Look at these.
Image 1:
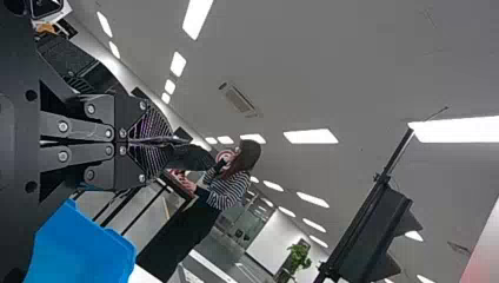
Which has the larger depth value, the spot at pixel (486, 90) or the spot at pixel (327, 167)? The spot at pixel (327, 167)
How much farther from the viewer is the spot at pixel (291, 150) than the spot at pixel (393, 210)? 9.8 ft
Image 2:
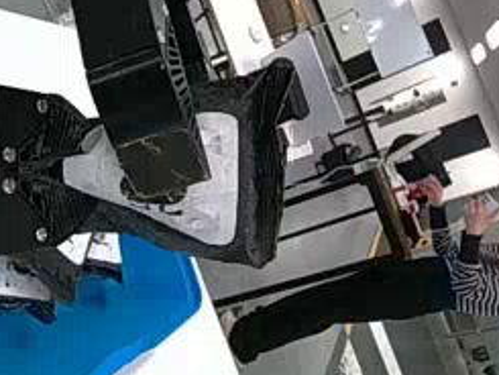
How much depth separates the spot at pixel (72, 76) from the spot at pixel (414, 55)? 20.9 ft
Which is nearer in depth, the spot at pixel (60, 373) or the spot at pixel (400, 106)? The spot at pixel (60, 373)
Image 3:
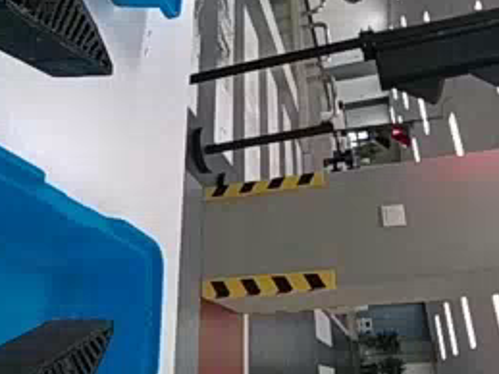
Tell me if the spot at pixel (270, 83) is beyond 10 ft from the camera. Yes
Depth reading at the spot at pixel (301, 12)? 26.2 ft
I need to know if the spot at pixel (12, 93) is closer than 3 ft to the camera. Yes
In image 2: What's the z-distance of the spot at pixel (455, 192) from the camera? 22.7 ft
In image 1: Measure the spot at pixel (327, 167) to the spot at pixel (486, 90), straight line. 8.9 ft
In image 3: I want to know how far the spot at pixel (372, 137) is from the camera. 26.3 ft
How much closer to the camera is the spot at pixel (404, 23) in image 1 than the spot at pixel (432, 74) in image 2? 16.8 ft
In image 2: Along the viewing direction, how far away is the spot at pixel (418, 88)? 23.1 ft
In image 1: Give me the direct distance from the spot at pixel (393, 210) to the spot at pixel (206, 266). 12.8 ft
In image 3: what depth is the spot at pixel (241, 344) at 10.0 ft
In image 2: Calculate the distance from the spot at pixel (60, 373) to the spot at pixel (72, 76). 1.2 ft
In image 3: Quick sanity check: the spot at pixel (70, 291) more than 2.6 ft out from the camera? No
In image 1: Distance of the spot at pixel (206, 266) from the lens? 15.3 ft
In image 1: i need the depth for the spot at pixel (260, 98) 13.3 ft
